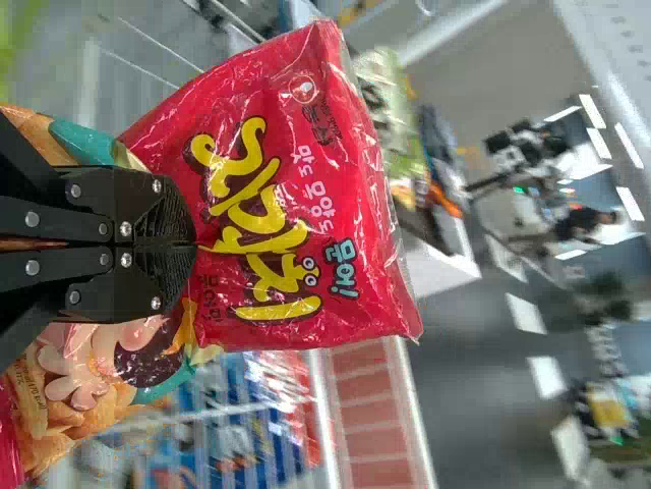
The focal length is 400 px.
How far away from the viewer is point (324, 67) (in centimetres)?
15.2

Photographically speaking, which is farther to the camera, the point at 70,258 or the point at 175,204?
the point at 175,204

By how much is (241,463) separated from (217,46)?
2245 millimetres

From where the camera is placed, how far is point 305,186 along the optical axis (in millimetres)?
150

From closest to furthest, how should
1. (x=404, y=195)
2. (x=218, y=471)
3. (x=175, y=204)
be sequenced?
(x=175, y=204), (x=218, y=471), (x=404, y=195)

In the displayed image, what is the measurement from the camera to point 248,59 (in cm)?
16.0

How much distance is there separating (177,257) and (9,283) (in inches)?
2.46

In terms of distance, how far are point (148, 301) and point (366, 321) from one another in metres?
0.085

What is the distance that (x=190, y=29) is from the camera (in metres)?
2.021

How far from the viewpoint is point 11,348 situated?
9.7cm

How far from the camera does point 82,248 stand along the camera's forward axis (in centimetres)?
11.2

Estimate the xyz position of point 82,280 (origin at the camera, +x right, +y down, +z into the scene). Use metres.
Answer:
(-0.073, 0.011, 0.117)

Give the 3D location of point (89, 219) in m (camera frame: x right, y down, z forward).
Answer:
(-0.068, -0.006, 0.113)

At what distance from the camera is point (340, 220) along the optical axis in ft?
0.494

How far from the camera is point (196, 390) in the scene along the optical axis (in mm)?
390

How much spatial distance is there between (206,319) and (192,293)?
13 mm

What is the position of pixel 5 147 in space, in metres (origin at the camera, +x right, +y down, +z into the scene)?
(-0.075, -0.022, 0.092)

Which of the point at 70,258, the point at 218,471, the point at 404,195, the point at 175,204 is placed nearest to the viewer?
the point at 70,258

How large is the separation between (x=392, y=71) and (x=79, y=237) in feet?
1.312

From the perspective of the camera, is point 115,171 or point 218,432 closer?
point 115,171

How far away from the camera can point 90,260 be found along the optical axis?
11.3 centimetres
